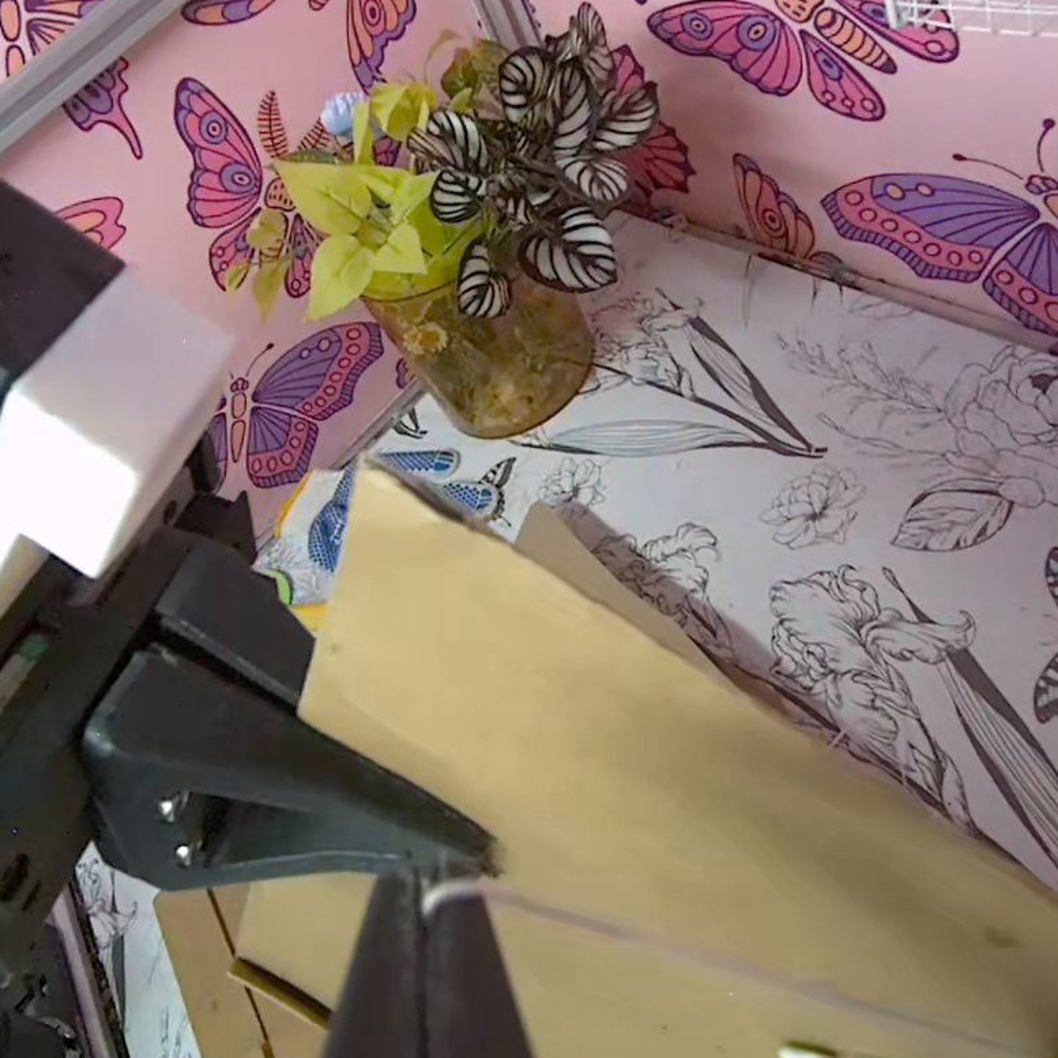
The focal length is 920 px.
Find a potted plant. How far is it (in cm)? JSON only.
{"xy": [458, 223], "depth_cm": 58.5}
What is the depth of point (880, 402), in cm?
62.1
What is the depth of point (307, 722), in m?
0.177
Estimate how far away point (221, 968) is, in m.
0.581
